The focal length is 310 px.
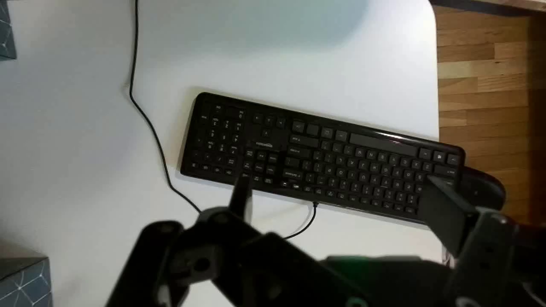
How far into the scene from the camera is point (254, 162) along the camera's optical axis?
504 mm

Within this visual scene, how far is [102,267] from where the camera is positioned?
1.759 ft

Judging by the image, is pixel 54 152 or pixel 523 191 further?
pixel 523 191

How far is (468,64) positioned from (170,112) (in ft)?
4.14

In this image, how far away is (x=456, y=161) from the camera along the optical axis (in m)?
0.52

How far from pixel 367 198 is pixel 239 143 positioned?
0.747 feet

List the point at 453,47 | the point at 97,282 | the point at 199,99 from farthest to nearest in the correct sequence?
the point at 453,47 > the point at 97,282 > the point at 199,99

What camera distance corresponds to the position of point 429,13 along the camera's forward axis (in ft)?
1.66

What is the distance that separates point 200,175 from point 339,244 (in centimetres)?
26.3

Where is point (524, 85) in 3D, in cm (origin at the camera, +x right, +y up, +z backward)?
(102.6, 28.5, -128.8)

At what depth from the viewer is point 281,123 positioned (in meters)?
0.50

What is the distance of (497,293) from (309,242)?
0.48 m

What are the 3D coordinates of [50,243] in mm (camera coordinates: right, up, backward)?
(-382, -151, -533)

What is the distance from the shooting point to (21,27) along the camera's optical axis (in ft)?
1.65

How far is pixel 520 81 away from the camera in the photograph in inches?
50.66

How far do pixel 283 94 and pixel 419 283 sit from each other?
1.483 feet

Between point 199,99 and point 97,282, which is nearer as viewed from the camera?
point 199,99

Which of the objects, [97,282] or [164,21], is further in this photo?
[97,282]

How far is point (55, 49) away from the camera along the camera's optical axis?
506 mm

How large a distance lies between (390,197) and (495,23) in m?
1.20

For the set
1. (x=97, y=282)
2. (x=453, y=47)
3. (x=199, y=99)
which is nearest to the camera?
(x=199, y=99)

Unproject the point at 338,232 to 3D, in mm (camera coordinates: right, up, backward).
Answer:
(109, -134, -537)

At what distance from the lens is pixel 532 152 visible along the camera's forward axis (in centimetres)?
131.2
